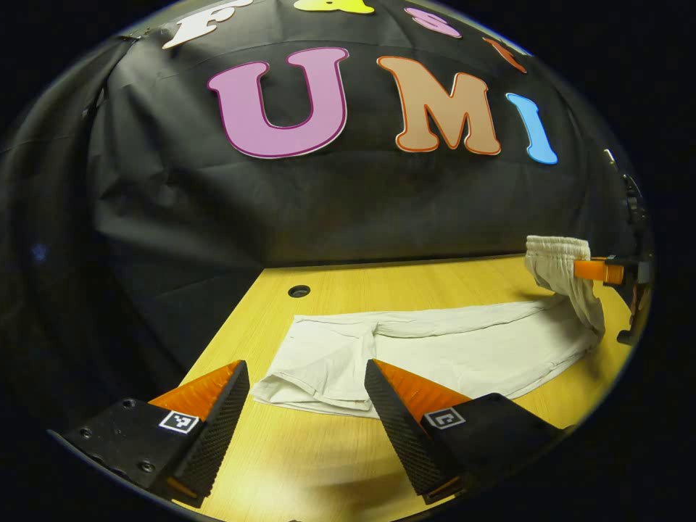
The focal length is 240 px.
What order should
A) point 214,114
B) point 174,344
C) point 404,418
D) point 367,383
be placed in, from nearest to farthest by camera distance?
1. point 404,418
2. point 367,383
3. point 214,114
4. point 174,344

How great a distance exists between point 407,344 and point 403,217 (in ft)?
1.085

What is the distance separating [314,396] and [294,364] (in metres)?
0.084

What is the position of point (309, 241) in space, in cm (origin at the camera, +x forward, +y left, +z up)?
(55.5, 9.3, 5.5)

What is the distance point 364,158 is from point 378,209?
0.448 ft

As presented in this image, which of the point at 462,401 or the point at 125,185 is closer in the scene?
the point at 462,401

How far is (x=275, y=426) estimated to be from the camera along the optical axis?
20.2 centimetres

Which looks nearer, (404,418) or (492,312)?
(404,418)

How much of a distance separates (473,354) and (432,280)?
9.96 inches

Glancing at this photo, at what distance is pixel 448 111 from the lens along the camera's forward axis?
0.392 meters

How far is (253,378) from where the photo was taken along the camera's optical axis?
27.9 cm

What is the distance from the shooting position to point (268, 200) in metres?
0.478

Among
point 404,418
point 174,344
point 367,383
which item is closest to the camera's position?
point 404,418

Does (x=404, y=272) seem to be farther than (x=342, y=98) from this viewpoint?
Yes

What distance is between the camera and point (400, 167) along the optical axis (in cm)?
46.3

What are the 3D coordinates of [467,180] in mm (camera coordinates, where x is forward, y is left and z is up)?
(487, -303, 219)

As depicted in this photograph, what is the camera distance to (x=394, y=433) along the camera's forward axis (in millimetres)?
81

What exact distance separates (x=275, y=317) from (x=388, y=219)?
0.353 m

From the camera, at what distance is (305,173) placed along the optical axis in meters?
0.453

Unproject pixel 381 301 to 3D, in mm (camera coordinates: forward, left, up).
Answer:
(461, -70, -93)

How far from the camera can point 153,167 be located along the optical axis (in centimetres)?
36.4

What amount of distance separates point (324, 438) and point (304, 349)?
17.2 cm

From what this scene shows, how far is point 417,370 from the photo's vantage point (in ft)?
0.920
